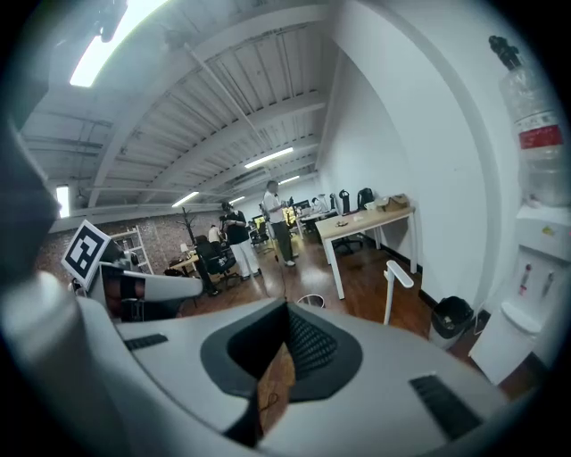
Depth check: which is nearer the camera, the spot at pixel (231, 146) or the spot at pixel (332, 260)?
The spot at pixel (332, 260)
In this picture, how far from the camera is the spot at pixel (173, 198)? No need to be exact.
14 feet
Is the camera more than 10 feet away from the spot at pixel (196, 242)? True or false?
False
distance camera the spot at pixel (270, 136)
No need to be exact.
10 feet
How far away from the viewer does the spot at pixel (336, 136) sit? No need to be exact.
8 feet
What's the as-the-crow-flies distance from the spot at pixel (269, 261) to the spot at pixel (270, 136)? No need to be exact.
11 feet
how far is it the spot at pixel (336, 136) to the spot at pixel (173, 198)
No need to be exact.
18 feet
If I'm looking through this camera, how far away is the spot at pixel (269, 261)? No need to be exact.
11 feet
